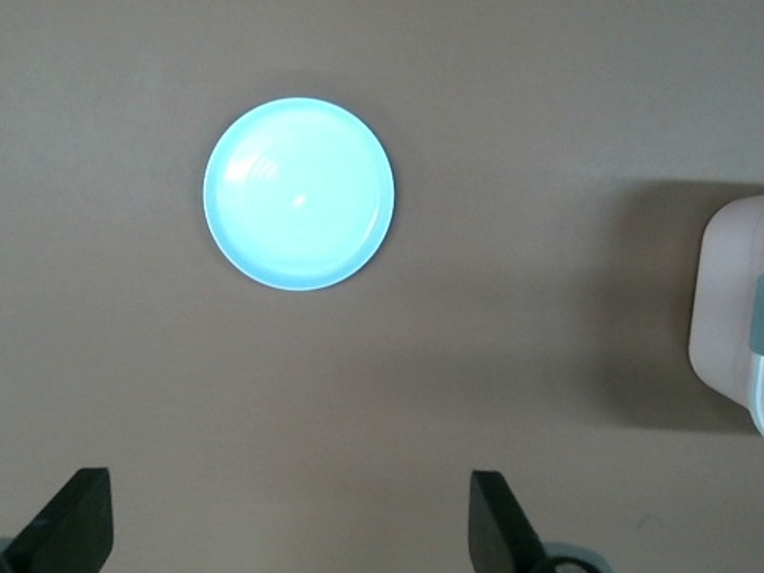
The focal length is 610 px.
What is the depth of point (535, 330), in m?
0.62
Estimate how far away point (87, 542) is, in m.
0.14
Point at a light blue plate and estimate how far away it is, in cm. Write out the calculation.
Pixel: (300, 193)
Opposite edges: (298, 98), (298, 291)
Size in the image = 291 - 98 = 193 px
Physical size ~ 18.7 cm
Depth = focal length * physical size / size in the image = 610 * 18.7 / 193 = 59.1 cm
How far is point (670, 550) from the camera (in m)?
0.65
